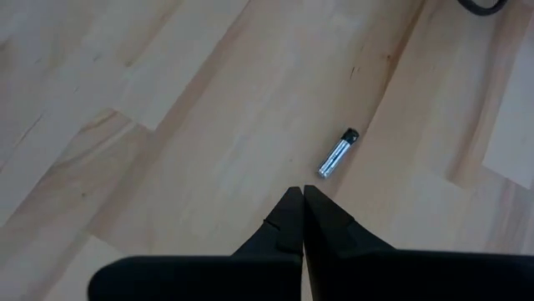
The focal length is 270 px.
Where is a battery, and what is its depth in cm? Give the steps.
Pixel: (351, 135)
Endpoints: (320, 176), (355, 130)
Span in the image = √((355 − 320)² + (176 − 130)²) = 58 px
Real span ≈ 4.3 cm
Depth = focal length × real span ÷ span in the image = 270 × 4.3 ÷ 58 = 20.0 cm
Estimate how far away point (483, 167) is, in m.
0.213
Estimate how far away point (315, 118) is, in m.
0.213
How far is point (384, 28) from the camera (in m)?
0.238
